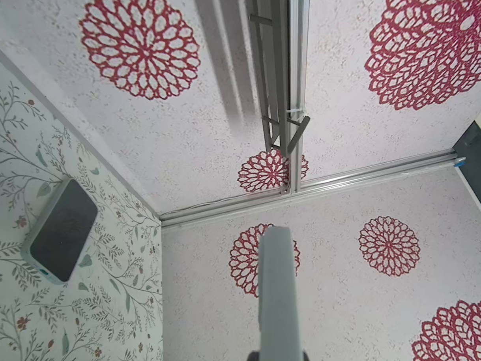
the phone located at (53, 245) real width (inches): 2.9
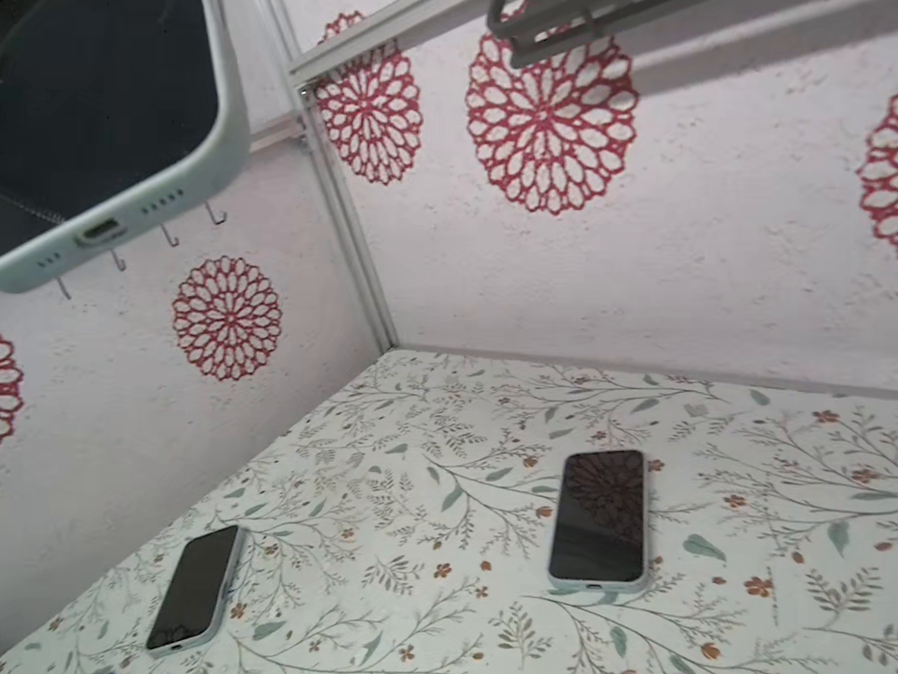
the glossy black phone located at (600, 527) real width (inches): 2.8
